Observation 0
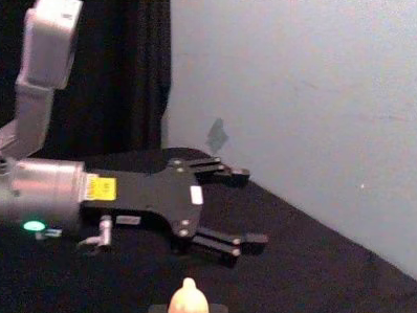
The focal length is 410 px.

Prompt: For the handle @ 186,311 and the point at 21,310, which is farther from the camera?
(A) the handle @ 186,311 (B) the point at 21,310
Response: B

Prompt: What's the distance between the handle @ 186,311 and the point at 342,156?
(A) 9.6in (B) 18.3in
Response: B

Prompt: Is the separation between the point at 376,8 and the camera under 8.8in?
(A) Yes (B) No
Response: B

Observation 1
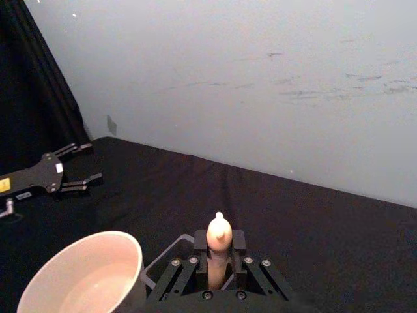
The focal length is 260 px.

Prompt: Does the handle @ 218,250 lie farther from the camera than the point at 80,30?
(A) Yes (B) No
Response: B

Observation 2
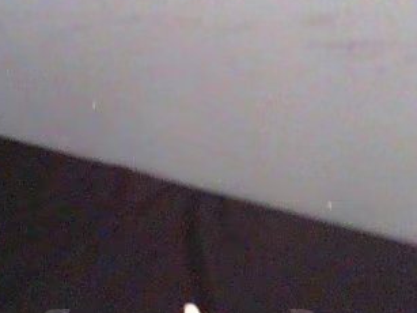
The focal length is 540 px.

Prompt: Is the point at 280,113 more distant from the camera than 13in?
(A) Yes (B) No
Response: A

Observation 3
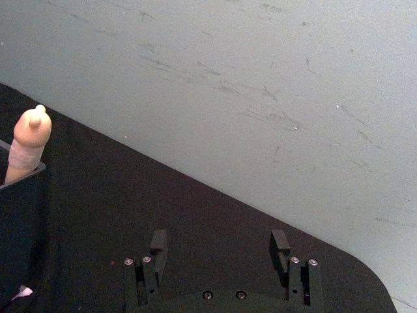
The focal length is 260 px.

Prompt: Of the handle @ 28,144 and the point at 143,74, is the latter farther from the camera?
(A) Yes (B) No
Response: A

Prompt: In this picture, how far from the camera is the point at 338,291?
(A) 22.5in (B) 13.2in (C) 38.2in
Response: B

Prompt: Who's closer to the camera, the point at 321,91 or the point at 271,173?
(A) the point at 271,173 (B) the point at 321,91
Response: B

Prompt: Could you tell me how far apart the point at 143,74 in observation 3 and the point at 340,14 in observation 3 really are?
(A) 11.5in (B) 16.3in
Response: A

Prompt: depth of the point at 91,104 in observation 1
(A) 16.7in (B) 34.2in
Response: B

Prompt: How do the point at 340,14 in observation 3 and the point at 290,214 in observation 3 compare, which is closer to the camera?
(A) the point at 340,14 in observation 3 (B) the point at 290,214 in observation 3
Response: A

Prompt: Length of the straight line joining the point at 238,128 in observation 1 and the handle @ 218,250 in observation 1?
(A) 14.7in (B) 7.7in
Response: A

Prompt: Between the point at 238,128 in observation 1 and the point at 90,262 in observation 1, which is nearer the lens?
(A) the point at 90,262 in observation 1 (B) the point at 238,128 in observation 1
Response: A

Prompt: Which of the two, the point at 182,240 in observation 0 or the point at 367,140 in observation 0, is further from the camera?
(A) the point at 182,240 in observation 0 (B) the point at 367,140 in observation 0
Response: B

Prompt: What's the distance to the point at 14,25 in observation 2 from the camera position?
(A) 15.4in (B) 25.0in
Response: B

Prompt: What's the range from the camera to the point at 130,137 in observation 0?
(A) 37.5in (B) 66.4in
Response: A

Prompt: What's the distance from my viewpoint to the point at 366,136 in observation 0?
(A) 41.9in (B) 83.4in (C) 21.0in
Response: C

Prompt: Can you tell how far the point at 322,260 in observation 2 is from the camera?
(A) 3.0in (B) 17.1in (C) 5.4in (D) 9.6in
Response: B

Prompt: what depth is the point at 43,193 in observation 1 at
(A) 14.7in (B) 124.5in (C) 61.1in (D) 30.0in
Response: A

